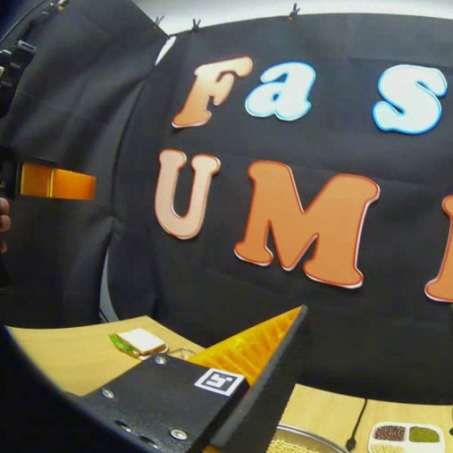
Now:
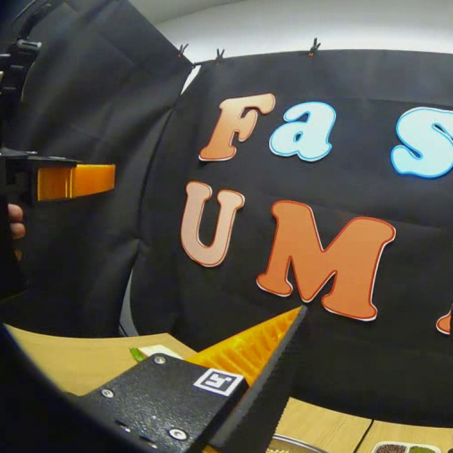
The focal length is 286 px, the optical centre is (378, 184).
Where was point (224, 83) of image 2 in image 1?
[200, 51]
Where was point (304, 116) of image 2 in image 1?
[282, 77]
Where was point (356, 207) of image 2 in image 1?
[337, 165]
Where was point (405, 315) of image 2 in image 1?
[392, 280]
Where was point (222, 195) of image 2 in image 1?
[196, 160]
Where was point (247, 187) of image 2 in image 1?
[222, 150]
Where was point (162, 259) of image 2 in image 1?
[136, 235]
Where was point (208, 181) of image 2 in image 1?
[182, 148]
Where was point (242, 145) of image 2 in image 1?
[217, 108]
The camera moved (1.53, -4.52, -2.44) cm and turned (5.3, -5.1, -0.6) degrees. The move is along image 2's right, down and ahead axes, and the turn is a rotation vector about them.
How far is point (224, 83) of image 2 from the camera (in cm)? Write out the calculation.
Match in image 1: (200, 51)
Lens distortion: too large to triangulate
Estimated depth ≈ 88.8 cm
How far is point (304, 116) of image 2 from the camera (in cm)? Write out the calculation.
Match in image 1: (282, 77)
Lens distortion: too large to triangulate
Estimated depth ≈ 74.3 cm
